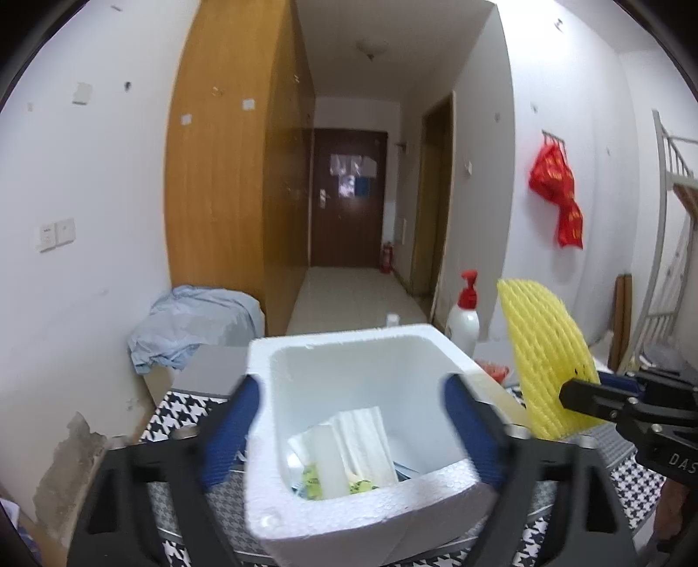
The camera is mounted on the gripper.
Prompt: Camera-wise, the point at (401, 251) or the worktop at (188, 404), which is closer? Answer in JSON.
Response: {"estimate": "worktop at (188, 404)"}

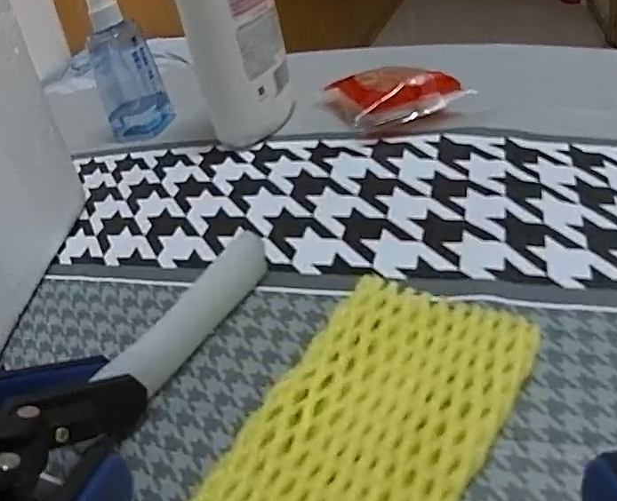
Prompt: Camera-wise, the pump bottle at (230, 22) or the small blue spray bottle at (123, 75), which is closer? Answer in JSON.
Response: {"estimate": "pump bottle"}

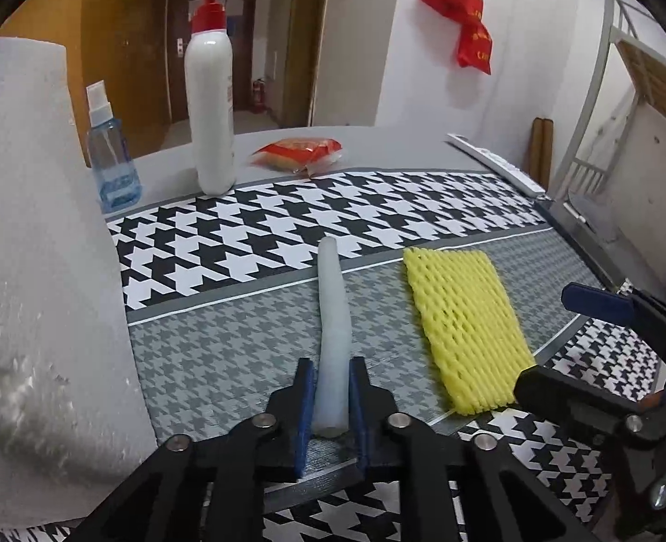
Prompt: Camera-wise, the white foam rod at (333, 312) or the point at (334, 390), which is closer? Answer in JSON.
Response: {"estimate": "point at (334, 390)"}

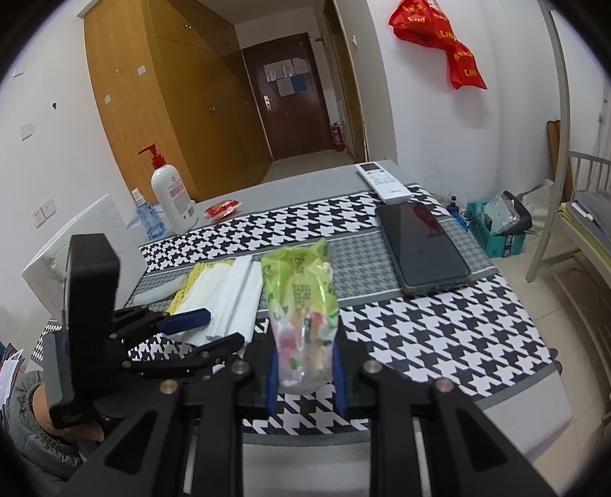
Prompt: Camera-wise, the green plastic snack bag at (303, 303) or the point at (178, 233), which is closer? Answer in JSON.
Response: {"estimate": "green plastic snack bag at (303, 303)"}

